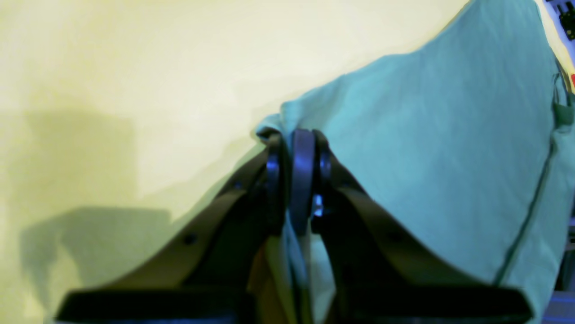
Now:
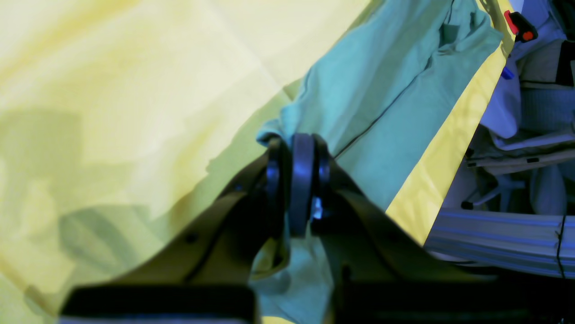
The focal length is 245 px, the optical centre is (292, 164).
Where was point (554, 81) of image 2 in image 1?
out of view
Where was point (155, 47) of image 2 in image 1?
out of view
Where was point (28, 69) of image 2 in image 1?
out of view
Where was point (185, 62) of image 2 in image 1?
out of view
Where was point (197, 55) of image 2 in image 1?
out of view
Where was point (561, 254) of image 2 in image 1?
out of view
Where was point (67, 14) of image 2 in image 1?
out of view
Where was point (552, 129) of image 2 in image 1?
out of view
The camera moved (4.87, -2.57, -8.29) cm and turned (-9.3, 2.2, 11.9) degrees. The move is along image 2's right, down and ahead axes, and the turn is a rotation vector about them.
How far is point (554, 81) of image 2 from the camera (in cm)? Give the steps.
In image 1: out of view, so can't triangulate
Estimated depth ≈ 99.4 cm
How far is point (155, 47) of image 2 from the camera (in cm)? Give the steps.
In image 1: out of view, so can't triangulate
Estimated depth ≈ 18.7 cm
